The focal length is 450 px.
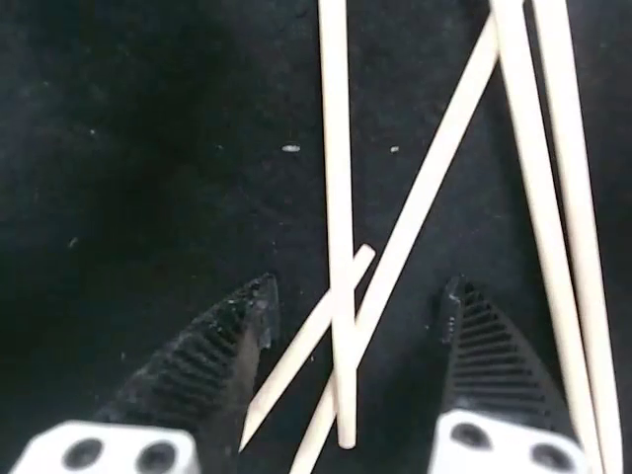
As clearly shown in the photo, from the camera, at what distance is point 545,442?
7.3cm

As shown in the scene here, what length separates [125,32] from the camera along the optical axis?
104 mm

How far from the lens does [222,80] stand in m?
0.106

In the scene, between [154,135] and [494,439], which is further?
[154,135]

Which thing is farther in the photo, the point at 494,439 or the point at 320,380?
the point at 320,380

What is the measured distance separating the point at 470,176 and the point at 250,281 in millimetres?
62

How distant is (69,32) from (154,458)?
0.094 m

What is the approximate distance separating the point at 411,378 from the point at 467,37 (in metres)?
0.089

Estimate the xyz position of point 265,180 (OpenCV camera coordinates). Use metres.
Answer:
(-0.011, -0.013, 0.112)

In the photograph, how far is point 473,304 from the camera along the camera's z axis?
0.106 metres

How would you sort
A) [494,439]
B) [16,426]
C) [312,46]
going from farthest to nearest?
[16,426]
[312,46]
[494,439]

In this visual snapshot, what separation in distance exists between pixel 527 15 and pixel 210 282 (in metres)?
0.100

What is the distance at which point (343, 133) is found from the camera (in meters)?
0.107

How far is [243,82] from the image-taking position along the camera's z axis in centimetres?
10.6

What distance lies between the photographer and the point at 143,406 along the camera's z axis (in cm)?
8.5

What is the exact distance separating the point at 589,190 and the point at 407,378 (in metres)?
0.067

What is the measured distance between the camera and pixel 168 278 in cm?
11.8

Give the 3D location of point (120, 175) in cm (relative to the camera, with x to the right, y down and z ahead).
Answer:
(-4.7, -1.4, 11.2)

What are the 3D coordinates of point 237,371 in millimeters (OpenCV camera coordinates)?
(-16, 30, 96)

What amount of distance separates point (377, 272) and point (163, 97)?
6.9 centimetres

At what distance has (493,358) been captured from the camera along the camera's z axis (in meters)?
0.092

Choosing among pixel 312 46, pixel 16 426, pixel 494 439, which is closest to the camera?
pixel 494 439

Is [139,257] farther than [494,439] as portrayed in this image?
Yes
